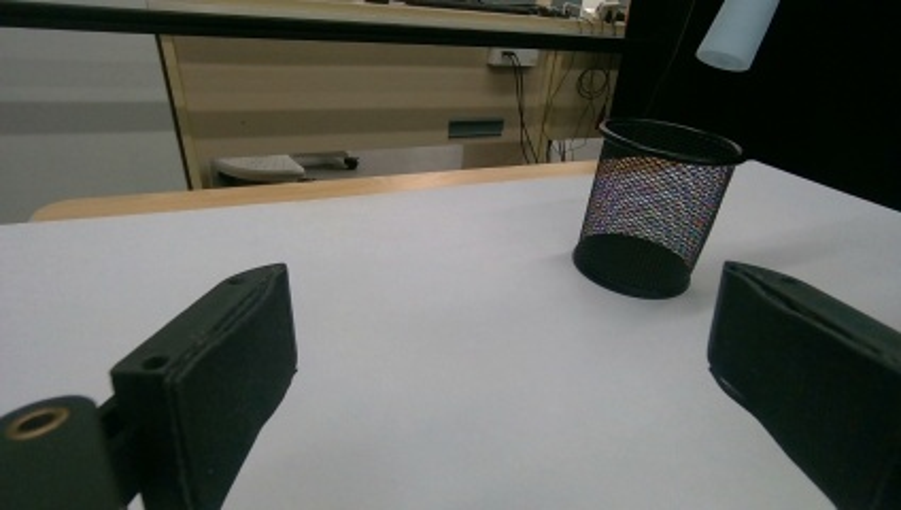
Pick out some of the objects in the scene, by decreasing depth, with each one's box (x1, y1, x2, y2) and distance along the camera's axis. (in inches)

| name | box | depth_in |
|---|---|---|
| white power outlet | [487, 47, 540, 68] | 59.1 |
| black mesh pen holder | [574, 119, 742, 300] | 10.6 |
| white plastic tube | [697, 0, 780, 72] | 10.2 |

